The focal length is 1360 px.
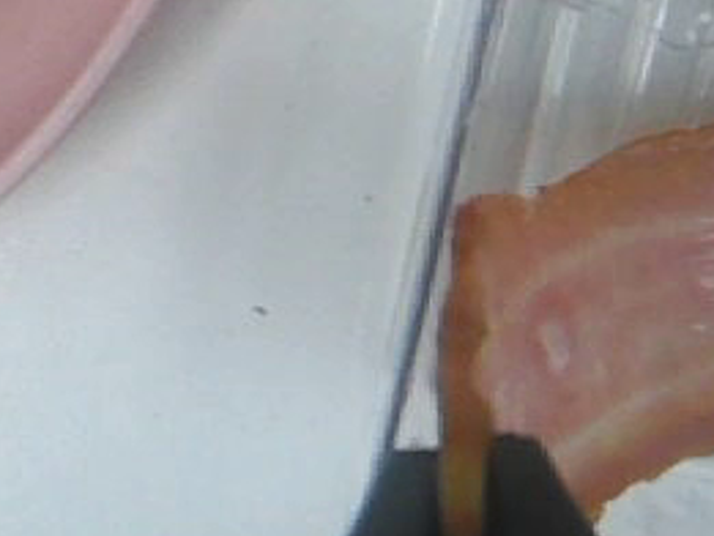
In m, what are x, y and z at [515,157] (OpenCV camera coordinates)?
(0.023, -0.016, 0.200)

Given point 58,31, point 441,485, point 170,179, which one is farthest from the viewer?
point 170,179

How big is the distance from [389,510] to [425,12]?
10.5 cm

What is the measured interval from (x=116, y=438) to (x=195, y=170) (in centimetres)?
4.5

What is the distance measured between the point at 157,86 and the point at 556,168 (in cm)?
6.0

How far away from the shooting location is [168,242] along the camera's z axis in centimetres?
20.8

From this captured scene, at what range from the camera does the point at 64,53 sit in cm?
17.7

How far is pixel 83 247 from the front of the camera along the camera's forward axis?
8.21 inches

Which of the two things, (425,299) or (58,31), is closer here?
(58,31)

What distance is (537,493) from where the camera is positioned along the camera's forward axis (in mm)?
106

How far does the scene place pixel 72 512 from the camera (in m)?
0.22

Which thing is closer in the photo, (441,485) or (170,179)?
(441,485)

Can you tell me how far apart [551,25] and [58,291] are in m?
0.08

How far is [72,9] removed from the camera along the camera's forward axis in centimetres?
17.8

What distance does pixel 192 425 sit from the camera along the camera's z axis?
21.7 cm

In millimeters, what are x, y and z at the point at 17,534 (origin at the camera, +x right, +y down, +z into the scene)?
(-53, 42, 223)

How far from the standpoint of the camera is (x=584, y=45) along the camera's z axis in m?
0.20

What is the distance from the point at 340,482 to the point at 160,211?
0.05m

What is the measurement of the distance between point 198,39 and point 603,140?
61 mm

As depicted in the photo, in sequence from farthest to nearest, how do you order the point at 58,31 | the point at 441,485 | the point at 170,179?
the point at 170,179 → the point at 58,31 → the point at 441,485

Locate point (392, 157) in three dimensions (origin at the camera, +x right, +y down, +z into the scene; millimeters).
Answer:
(5, -16, 201)

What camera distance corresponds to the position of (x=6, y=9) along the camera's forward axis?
0.606ft
